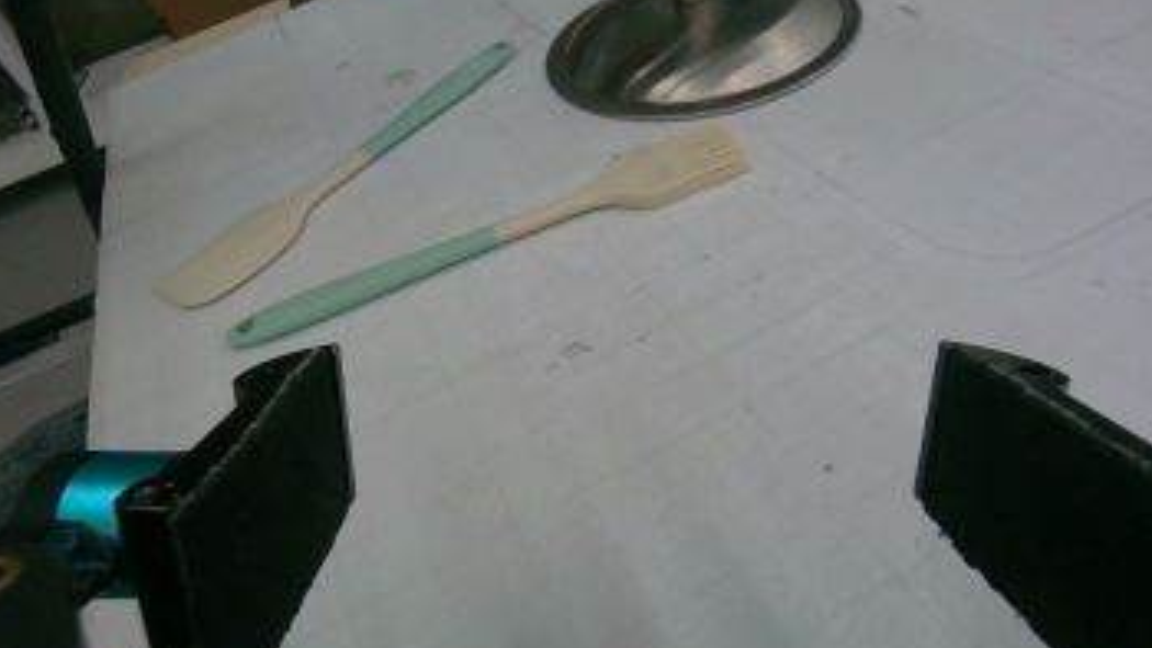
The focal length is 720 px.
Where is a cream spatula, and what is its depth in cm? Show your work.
Location: (653, 175)
Endpoints: (254, 312), (739, 146)
Apparent size = √((739 - 254)² + (312 - 146)²) = 513 px
Physical size ≈ 19.7 cm
Depth = focal length · physical size / apparent size = 720 · 19.7 / 513 = 27.6 cm
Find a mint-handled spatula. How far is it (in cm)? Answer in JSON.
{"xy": [248, 248], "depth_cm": 30.7}
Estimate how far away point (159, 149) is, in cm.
39.6
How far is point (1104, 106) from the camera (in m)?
0.246
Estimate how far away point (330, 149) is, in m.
0.351
